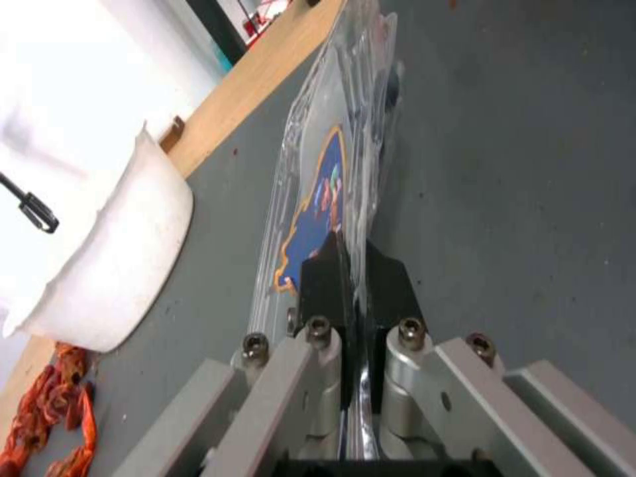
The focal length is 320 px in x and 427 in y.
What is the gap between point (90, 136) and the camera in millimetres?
702

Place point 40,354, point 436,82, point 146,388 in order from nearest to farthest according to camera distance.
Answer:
point 436,82
point 146,388
point 40,354

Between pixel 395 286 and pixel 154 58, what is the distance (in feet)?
2.237

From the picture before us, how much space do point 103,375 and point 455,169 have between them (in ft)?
1.277

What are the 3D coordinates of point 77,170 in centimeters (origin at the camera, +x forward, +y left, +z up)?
(75.8, 57.1, 12.9)

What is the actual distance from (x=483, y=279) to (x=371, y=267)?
5.5cm

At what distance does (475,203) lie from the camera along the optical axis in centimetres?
15.5

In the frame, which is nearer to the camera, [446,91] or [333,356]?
[333,356]

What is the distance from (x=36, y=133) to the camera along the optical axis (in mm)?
698

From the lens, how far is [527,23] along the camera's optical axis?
18.1 cm

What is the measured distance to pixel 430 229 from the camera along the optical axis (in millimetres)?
164

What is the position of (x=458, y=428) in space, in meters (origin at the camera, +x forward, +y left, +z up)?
(0.072, -0.032, -0.032)

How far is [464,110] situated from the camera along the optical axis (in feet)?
0.610

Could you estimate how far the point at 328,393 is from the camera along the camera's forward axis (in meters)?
0.090

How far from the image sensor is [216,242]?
32.3cm

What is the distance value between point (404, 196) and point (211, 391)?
0.144 meters

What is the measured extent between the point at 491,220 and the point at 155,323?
0.317 meters

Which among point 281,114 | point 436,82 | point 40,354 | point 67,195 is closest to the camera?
point 436,82

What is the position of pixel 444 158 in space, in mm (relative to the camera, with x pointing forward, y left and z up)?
(180, -72, 35)

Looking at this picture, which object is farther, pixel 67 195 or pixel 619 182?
pixel 67 195

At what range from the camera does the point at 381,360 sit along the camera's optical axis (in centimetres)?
9.8

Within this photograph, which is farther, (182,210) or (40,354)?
(40,354)

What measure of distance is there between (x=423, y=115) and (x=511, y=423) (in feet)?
0.568
